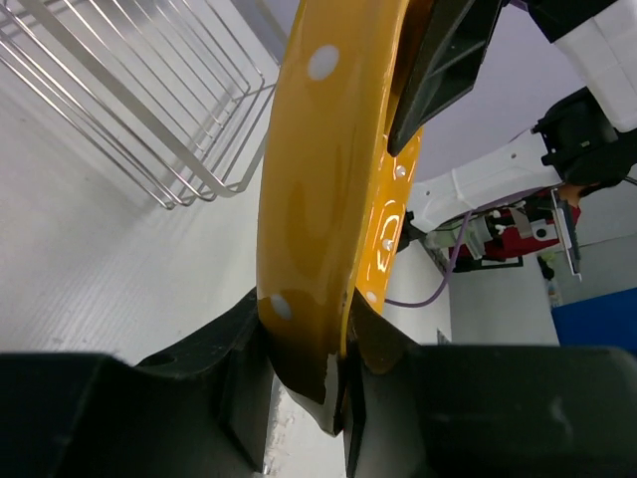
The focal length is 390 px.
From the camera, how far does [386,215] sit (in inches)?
8.97

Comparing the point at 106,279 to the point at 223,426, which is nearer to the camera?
the point at 223,426

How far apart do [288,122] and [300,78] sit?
0.010 metres

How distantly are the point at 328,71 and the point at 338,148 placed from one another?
0.017m

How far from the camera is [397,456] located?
0.162 ft

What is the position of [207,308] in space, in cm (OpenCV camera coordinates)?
(-12.3, 6.9, 42.1)

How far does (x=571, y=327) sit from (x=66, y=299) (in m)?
2.132

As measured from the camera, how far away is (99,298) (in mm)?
328

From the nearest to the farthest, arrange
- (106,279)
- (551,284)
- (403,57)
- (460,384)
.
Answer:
(460,384) < (403,57) < (106,279) < (551,284)

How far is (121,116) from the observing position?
397 millimetres

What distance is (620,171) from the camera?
1.413ft

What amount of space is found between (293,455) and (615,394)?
1.600 ft

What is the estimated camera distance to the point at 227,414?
67 mm

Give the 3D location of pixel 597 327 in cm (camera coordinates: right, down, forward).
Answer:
(130.1, 38.9, 180.7)

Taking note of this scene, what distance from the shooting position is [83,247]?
328 mm

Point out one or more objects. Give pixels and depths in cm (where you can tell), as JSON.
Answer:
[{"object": "rack", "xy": [150, 111]}, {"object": "plate", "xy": [318, 190], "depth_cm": 8.7}]

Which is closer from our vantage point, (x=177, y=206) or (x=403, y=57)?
(x=403, y=57)

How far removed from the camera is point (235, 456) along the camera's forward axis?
7.6 cm
